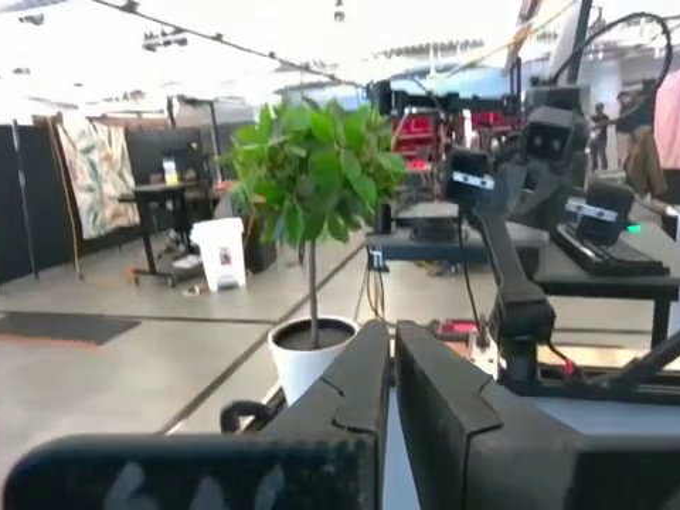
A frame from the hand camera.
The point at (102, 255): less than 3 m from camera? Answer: No.
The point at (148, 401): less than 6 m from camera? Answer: Yes.
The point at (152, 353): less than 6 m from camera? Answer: Yes.
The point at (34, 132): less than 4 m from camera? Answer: No.
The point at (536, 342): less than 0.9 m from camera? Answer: Yes.
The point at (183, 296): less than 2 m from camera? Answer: No.
